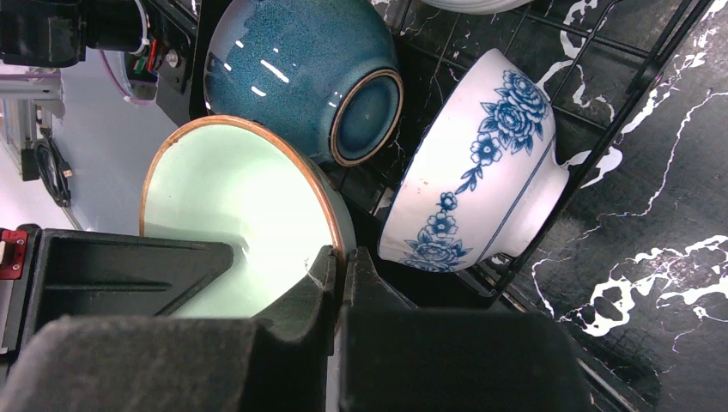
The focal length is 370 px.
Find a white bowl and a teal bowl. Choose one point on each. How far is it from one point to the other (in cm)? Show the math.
White bowl: at (483, 182), depth: about 14.2 cm
Teal bowl: at (301, 75), depth: about 17.8 cm
Offset in the image plane: about 9.3 cm
Depth offset = 17.8 - 14.2 = 3.6 cm
Distance = sqrt(offset in the image plane^2 + depth offset^2) = sqrt(9.3^2 + 3.6^2) = 10.0 cm
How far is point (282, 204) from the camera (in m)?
0.180
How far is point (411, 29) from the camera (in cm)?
25.8
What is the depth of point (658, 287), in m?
0.208
